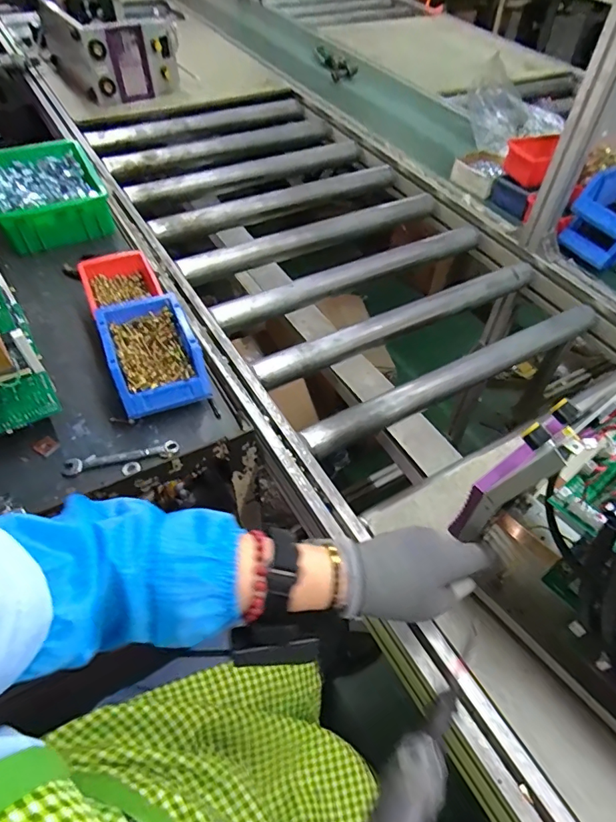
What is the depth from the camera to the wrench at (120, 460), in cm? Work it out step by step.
Opposite edges: (62, 473), (179, 451)
Physical size parallel to the image plane ≈ 14.2 cm
Size in pixels = √((179 - 62)² + (473 - 451)²) = 119 px
Focal length ≈ 480 px
Distance from the camera = focal length · physical size / size in pixels = 480 · 14.2 / 119 = 57.3 cm
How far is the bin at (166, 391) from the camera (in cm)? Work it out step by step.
Opposite edges: (135, 300), (168, 411)
Physical size parallel to the image plane ≈ 15.1 cm
Size in pixels = √((168 - 135)² + (411 - 300)²) = 116 px
Distance from the camera = focal length · physical size / size in pixels = 480 · 15.1 / 116 = 62.5 cm
